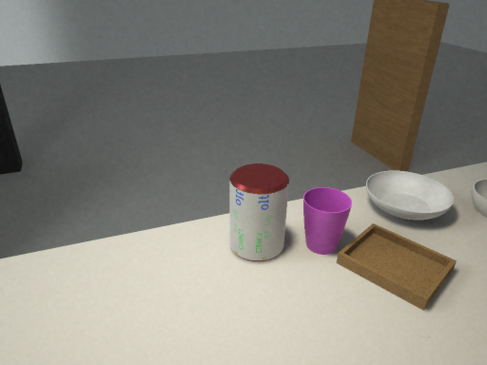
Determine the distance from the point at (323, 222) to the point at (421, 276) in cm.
13.7 cm.

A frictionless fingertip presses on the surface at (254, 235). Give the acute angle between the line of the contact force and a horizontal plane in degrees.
0 degrees.

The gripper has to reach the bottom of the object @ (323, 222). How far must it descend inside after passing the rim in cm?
7.1 cm.

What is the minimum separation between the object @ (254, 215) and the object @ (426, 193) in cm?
15.6 cm.

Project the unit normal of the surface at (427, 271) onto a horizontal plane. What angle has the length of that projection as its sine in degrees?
0 degrees.

